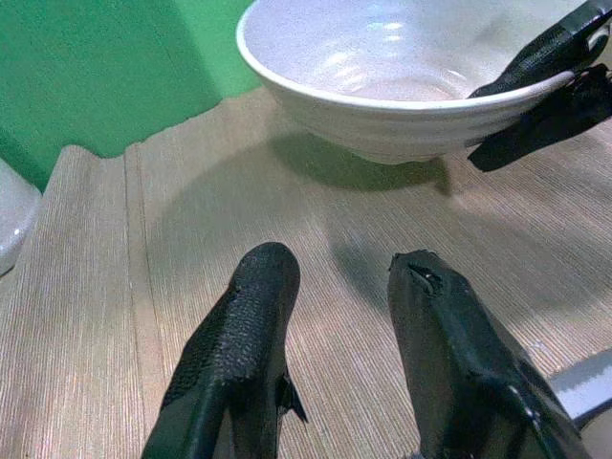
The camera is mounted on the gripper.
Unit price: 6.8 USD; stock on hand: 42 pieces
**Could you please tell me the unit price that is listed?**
6.8 USD

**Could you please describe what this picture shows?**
A close-up wrist-camera view shows black gripper fingers in the foreground over a beige, cloth-like surface, with a white bowl held up by another black gripper and a green backdrop behind.

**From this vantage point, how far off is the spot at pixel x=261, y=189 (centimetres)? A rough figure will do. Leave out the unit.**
27

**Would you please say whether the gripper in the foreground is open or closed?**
The gripper is open.

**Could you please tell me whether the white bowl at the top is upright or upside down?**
It is upright, with its opening facing up.

